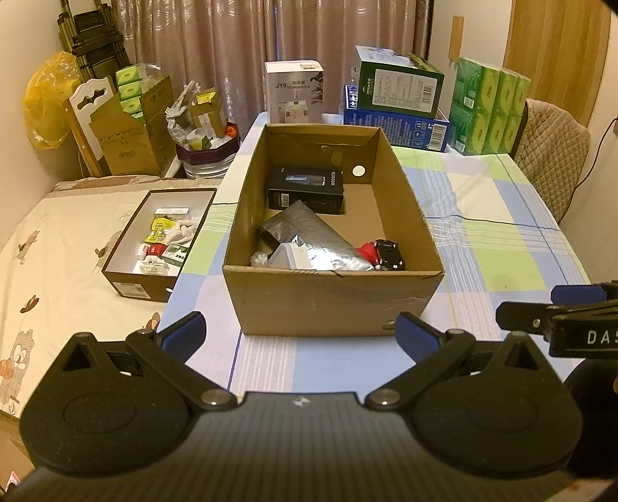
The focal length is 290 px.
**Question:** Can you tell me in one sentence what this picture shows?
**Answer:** A black gripper faces an open cardboard box of assorted items on a table, with more boxes and household clutter around the room.

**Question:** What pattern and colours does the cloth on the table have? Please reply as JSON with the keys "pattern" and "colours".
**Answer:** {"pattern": "checked", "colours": ["blue", "green", "white"]}

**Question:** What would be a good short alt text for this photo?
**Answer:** Robot gripper in front of an open cardboard box on a checked tablecloth.

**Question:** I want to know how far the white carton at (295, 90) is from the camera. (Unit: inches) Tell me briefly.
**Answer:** The camera is 24.1 in from the white carton at (295, 90).

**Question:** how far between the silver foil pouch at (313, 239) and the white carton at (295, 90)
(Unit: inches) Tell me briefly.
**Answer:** ~17.1 in

